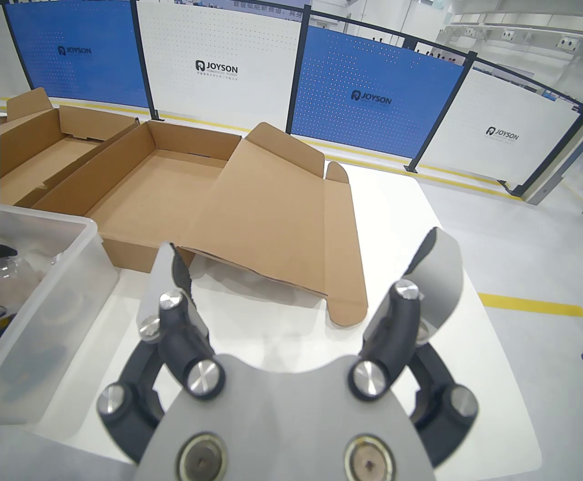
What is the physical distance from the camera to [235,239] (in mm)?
291

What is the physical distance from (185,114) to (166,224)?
2565mm

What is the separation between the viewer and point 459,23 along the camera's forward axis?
86.29 inches

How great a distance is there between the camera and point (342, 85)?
6.591 ft

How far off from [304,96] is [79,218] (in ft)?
7.651

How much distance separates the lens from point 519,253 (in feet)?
5.519

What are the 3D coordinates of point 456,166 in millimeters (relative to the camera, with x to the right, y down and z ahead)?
(1877, -735, 2397)

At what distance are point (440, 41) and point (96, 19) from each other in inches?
138.61

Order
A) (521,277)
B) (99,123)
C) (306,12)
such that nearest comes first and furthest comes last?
(99,123) < (521,277) < (306,12)

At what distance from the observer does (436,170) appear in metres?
2.451

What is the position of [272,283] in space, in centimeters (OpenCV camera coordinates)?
(-2.6, 7.7, 31.8)

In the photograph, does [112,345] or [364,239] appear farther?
[364,239]

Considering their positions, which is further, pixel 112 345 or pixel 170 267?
pixel 112 345

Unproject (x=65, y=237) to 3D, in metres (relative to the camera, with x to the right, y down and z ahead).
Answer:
(-0.267, 0.008, 0.241)

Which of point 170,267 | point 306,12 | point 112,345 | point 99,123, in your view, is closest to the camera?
point 170,267

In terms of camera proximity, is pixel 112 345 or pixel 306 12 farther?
pixel 306 12

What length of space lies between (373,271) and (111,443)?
378mm

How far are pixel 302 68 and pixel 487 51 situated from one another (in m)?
2.212

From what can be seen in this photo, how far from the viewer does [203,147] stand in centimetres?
49.2

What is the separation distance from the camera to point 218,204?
1.048ft

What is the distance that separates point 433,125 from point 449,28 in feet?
3.979

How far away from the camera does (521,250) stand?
1.711 m

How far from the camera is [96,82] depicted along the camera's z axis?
214.4 centimetres
